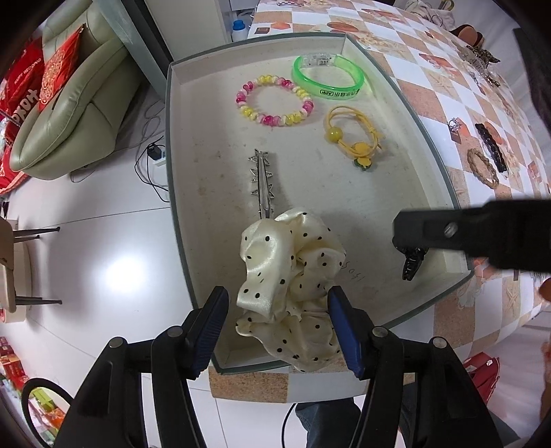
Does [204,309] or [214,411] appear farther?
[214,411]

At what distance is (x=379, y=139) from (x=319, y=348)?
18.3cm

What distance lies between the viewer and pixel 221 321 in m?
0.099

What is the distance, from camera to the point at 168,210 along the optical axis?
0.771 meters

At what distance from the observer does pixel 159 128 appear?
827 mm

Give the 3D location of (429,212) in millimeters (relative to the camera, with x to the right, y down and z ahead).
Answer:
(72, -11, 82)

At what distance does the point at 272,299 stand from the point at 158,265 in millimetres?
803

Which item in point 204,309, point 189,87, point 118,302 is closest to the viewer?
point 204,309

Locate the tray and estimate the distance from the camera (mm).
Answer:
(179,193), 142 mm

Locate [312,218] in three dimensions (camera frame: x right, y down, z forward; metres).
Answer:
(0.021, -0.010, 0.129)

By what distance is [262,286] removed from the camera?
100 millimetres

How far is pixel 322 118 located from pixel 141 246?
856 mm

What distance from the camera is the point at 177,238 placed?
0.419 feet

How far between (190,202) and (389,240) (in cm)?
16.3

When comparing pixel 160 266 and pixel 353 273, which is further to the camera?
pixel 160 266

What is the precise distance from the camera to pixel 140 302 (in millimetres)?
723

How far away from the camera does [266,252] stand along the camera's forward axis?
0.111 m

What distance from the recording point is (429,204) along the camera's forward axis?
162mm

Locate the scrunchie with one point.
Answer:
(293,276)
